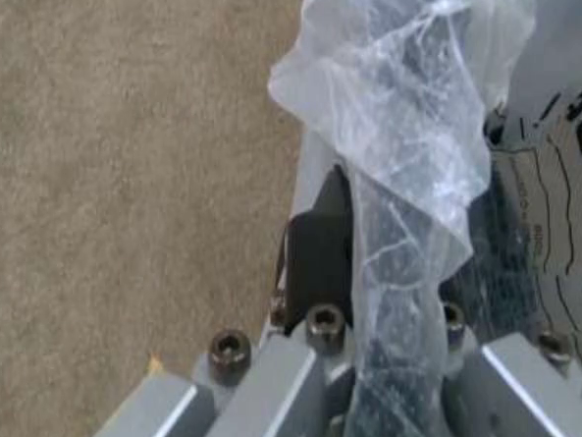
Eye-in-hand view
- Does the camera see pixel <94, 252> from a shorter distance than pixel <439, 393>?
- No.
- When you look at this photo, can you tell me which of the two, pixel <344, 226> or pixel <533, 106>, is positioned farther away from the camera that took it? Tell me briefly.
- Probably pixel <533, 106>.
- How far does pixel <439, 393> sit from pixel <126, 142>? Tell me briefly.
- Around 36.8 cm, point to point.
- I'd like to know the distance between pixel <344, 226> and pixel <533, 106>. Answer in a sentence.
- I get 17.4 cm.
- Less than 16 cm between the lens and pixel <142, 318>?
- No.
